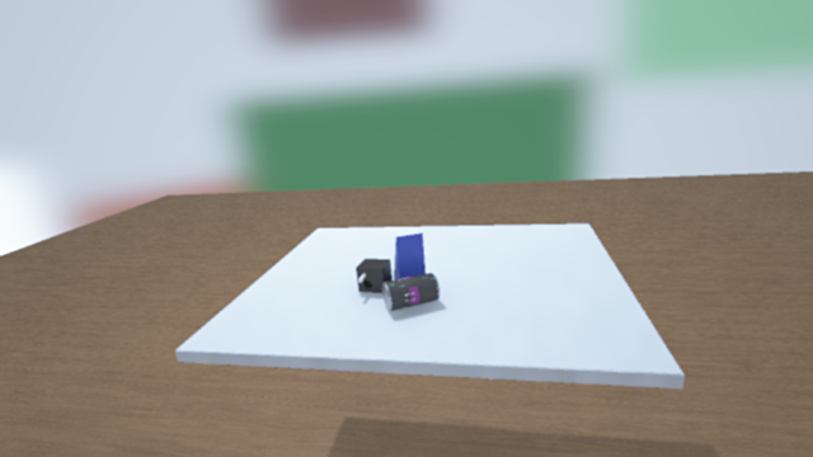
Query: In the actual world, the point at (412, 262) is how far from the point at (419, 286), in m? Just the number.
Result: 0.079
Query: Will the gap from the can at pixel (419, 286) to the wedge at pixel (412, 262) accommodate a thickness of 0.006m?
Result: yes
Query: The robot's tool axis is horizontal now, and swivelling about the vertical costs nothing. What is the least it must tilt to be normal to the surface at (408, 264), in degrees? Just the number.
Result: 0
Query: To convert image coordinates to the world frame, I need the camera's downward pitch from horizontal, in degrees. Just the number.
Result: 18
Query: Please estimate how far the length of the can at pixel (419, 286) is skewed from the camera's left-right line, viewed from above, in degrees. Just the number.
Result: 18
